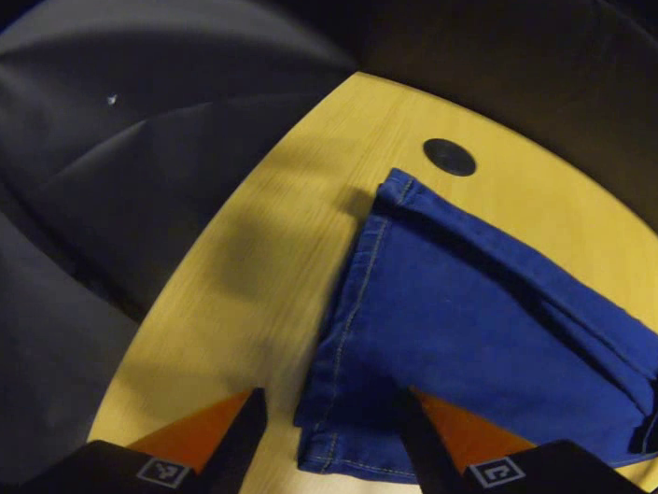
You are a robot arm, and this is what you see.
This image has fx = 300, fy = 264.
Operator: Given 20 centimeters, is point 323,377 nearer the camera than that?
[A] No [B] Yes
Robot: B
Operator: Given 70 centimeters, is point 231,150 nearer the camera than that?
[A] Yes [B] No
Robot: A
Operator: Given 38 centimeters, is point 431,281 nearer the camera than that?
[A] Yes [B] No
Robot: A
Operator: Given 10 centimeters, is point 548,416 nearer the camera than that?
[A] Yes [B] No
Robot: B
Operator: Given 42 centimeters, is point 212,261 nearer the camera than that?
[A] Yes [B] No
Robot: A
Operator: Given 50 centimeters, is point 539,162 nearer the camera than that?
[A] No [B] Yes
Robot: B
